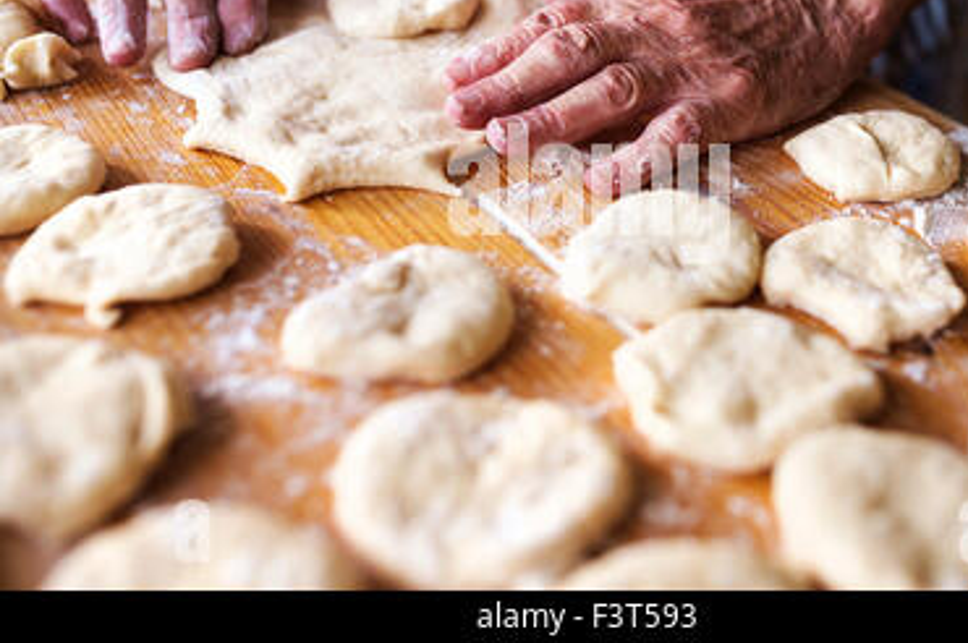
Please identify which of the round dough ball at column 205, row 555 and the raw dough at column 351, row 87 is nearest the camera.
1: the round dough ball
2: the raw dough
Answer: 1: the round dough ball
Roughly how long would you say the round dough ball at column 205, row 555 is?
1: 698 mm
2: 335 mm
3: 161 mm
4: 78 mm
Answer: 4: 78 mm
